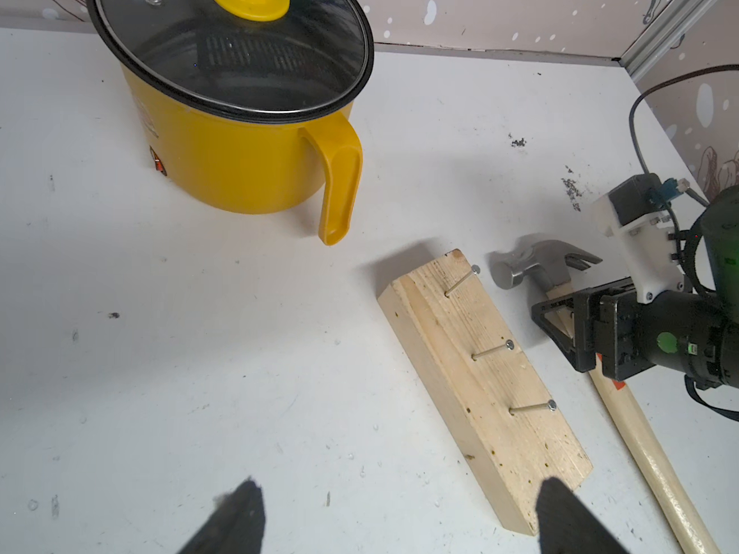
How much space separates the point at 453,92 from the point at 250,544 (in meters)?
0.505

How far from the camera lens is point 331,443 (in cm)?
28.4

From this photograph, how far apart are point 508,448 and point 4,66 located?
490 millimetres

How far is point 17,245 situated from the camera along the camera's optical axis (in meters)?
0.284

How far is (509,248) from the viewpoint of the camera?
0.409 metres

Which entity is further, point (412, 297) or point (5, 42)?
point (5, 42)

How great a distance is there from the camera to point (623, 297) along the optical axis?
0.918 feet

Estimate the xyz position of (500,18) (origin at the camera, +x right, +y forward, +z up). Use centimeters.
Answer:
(19.3, 54.2, 35.2)

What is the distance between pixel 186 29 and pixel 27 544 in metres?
0.288

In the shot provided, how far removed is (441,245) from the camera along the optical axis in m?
0.385

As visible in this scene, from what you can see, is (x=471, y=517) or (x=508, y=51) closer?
(x=471, y=517)

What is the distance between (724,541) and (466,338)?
1.099 feet

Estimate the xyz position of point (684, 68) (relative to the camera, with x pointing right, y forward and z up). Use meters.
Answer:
(0.553, 0.622, 0.342)

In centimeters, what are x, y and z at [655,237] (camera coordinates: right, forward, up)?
(21.7, 27.0, 2.8)

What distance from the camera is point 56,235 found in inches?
11.52

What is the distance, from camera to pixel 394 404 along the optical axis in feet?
1.009

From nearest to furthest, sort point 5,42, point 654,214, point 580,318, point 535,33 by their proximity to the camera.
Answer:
point 654,214, point 580,318, point 5,42, point 535,33

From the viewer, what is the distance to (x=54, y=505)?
0.234 meters

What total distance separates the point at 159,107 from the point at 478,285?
260mm

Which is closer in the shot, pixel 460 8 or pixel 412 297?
pixel 412 297

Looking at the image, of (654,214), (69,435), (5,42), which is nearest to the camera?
(69,435)

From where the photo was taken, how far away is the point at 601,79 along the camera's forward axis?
2.007 feet

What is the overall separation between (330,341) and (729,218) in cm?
27.5
